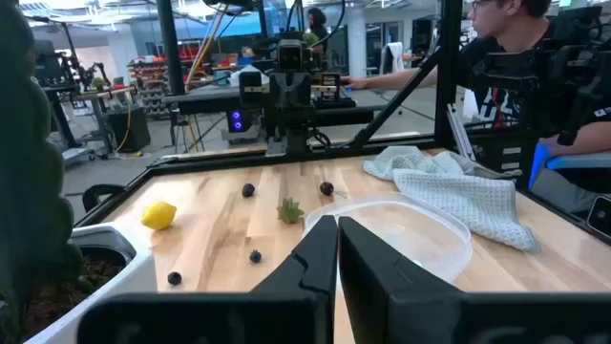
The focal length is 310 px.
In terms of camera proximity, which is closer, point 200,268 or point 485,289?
point 485,289

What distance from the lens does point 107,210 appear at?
2.475 feet

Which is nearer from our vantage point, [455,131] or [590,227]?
[590,227]

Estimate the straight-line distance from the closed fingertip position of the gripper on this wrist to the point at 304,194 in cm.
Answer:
63.4

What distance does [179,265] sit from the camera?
52.8 centimetres

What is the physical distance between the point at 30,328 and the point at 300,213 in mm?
472

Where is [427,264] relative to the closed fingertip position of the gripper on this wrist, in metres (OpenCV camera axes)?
(0.150, 0.101, 0.304)

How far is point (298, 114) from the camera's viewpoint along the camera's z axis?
2.554 feet

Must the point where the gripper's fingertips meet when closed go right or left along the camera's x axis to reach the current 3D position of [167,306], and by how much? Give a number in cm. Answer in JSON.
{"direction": "left", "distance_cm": 2.6}

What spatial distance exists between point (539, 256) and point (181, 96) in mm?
1278

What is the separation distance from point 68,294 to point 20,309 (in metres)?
0.023

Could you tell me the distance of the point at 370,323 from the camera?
67 mm

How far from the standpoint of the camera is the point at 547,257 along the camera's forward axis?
0.395 m

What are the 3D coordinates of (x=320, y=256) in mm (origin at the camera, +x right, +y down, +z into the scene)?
(3, 20, 74)

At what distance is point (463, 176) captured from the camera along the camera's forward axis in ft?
1.821

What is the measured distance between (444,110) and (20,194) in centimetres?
88.7

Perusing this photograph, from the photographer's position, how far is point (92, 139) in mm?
4566

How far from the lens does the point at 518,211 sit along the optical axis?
1.646 feet

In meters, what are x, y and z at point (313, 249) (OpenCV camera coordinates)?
(0.001, 0.019, 0.078)

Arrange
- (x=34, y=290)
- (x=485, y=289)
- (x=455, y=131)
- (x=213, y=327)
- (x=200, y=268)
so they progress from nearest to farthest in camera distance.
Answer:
(x=213, y=327), (x=34, y=290), (x=485, y=289), (x=200, y=268), (x=455, y=131)

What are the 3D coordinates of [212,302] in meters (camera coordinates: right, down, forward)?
(-0.011, 0.014, 0.035)

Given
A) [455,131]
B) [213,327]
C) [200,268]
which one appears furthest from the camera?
[455,131]

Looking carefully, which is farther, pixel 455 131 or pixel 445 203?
pixel 455 131

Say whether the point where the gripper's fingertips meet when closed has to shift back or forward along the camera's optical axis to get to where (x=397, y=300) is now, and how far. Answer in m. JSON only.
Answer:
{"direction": "back", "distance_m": 0.055}

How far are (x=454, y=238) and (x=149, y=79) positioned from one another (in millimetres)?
5397

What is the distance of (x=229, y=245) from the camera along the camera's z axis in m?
0.572

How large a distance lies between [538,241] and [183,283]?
52.5 cm
